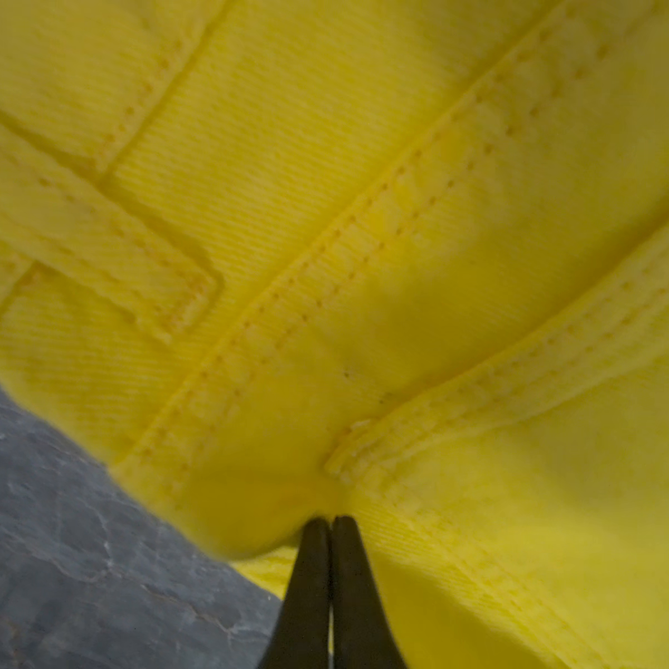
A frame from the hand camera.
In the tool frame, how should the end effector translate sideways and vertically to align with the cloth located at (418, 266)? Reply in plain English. In the gripper frame, pointing the fingers straight at the cloth located at (418, 266) calls for a shift of 21 mm right and 64 mm up.
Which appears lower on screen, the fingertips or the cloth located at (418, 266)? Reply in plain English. The fingertips are lower in the photo.
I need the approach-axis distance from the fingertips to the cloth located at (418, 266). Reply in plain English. The gripper's remaining advance to be level with the cloth located at (418, 266) is 13 mm.
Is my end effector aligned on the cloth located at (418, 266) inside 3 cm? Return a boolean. false
